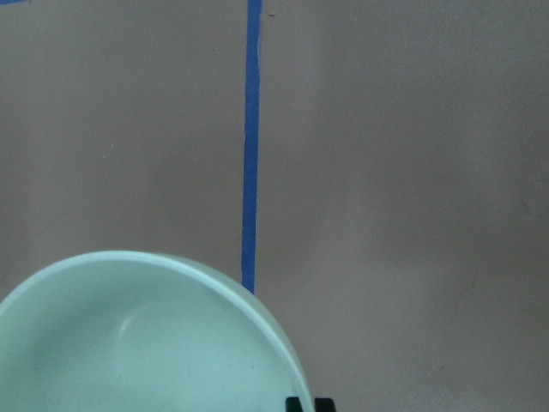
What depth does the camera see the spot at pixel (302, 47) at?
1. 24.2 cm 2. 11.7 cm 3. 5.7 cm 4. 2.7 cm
1
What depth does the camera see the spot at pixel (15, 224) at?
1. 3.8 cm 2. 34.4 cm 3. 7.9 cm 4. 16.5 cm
2
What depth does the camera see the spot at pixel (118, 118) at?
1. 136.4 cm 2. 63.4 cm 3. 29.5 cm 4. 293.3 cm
3
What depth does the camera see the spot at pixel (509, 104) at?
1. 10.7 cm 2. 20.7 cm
2
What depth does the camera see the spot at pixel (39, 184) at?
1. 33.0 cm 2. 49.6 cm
1
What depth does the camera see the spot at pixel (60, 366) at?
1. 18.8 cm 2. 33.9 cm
1
